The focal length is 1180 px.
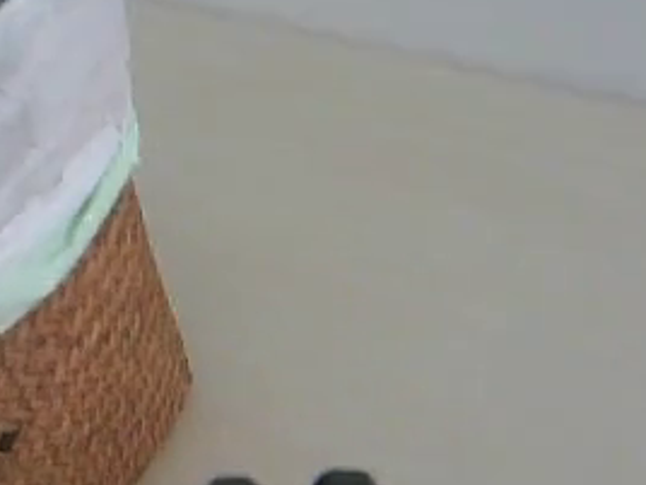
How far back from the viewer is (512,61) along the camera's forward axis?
0.703m

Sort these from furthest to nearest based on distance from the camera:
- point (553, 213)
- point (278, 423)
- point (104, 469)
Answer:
1. point (553, 213)
2. point (278, 423)
3. point (104, 469)

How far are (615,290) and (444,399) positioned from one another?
0.106 metres

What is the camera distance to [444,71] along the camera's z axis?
0.734m

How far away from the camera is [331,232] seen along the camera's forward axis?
0.640 metres

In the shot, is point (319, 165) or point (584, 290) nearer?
point (584, 290)

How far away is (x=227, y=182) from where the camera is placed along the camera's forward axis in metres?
0.681

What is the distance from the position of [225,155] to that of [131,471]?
0.816ft

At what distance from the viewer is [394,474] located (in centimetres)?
52.2

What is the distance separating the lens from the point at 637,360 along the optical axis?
552mm

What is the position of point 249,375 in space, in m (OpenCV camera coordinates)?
(-0.036, 0.064, 0.573)

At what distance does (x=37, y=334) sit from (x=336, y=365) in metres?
0.200

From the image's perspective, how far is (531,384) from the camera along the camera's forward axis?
0.549 metres

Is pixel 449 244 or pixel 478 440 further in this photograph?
pixel 449 244

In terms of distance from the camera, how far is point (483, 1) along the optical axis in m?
0.680

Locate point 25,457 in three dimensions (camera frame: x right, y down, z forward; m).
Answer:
(-0.108, 0.078, 0.427)

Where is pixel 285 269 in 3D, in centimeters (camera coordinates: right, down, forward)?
(-2.0, 1.4, 62.4)

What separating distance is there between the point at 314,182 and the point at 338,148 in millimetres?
31

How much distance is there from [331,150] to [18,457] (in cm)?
31.8

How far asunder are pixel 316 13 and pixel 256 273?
0.209 m

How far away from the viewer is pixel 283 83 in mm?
745

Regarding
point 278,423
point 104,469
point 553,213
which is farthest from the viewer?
point 553,213

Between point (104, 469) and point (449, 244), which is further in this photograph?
point (449, 244)
